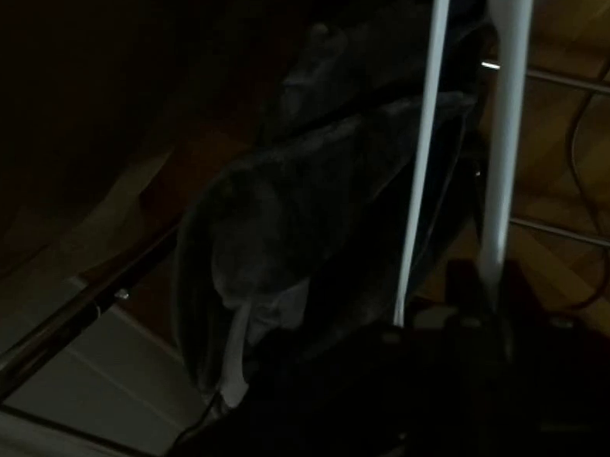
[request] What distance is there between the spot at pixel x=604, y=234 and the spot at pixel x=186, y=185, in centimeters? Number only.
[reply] 88.5
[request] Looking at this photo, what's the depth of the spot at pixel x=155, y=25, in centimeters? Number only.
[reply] 72.9
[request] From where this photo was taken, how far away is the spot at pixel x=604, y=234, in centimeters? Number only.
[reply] 103.1
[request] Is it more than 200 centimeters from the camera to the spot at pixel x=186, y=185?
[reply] no
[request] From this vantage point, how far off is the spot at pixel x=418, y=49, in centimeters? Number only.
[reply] 54.3
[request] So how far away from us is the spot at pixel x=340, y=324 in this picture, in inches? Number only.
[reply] 22.5
